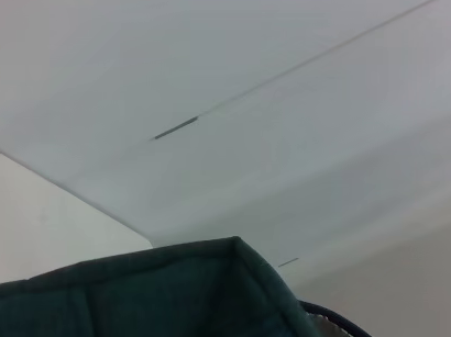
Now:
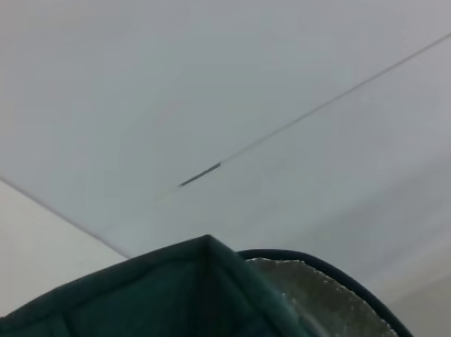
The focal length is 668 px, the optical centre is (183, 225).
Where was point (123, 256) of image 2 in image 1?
[95, 208]
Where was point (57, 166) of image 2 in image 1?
[17, 114]
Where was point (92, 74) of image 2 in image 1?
[55, 17]
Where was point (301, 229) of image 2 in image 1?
[280, 186]
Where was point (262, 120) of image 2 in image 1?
[243, 75]
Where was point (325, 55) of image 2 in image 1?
[314, 9]
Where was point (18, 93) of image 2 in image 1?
out of view
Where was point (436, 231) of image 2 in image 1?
[418, 191]
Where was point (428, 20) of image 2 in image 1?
out of view
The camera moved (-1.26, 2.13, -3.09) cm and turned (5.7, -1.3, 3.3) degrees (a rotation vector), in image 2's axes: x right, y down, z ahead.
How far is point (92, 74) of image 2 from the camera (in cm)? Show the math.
In image 1: (55, 17)
Lens distortion: small
Corrected for the turn = (55, 17) rotated by (-5.7, 1.3, -3.3) degrees = (64, 96)
Parallax in x = 64 − 92 = -28 px
Pixels from centre = 64 − 183 = -119 px
Depth = (focal length × move right − pixels from centre × move ahead) ÷ parallax = (668 × (-1.26) − (-119) × (-3.09)) ÷ (-28) = (-841.68 − 367.71) ÷ (-28) = -1209.39 ÷ (-28) = 43.2 cm
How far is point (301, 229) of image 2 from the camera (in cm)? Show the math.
In image 1: (280, 186)
Lens distortion: small
Corrected for the turn = (280, 186) rotated by (-5.7, 1.3, -3.3) degrees = (295, 246)
Parallax in y = 246 − 229 = 17 px
Pixels from centre = 246 − 225 = 21 px
Depth = (focal length × move down − pixels from centre × move ahead) ÷ parallax = (668 × 2.13 − 21 × (-3.09)) ÷ 17 = (1422.84 − (-64.89)) ÷ 17 = 1487.73 ÷ 17 = 87.5 cm
